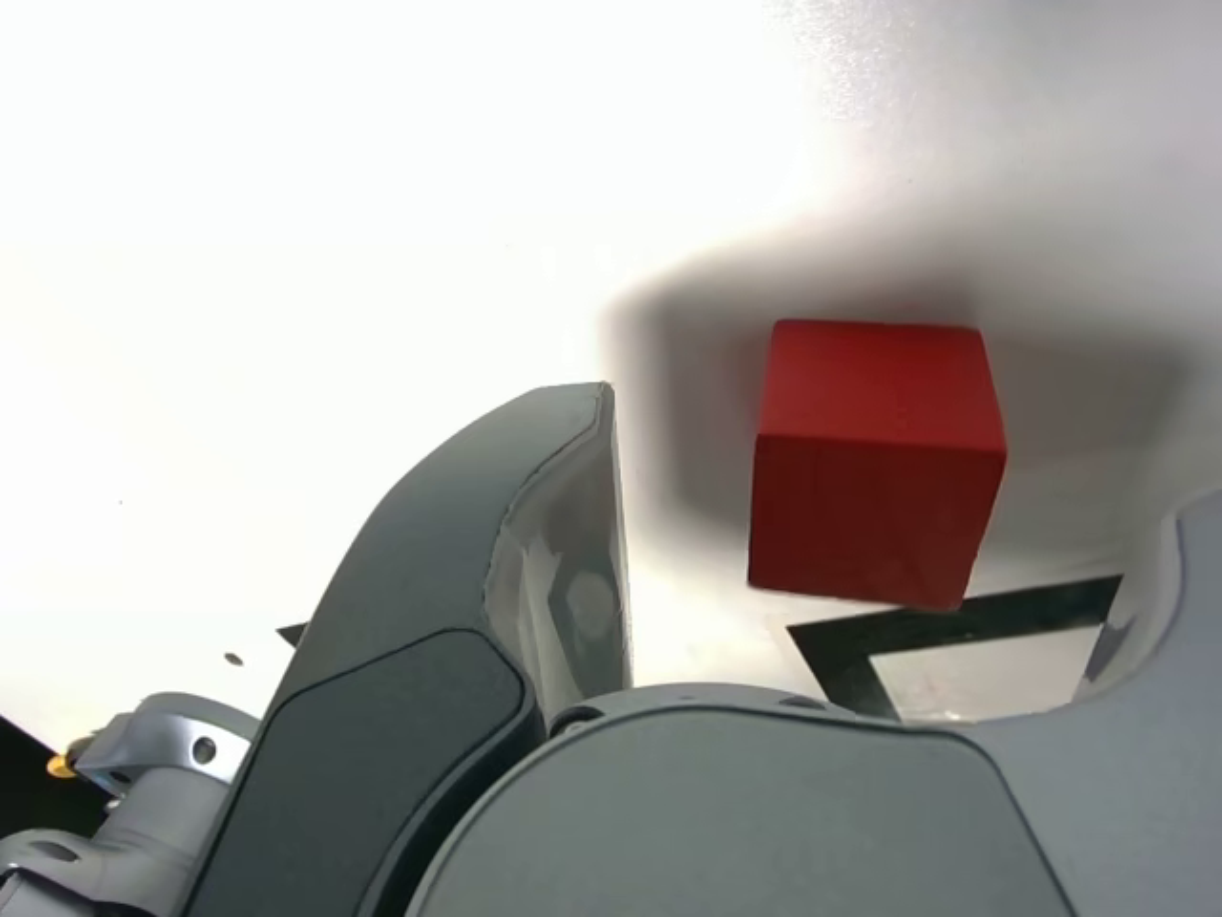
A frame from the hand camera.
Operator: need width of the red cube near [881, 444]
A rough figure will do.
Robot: 4 centimetres.
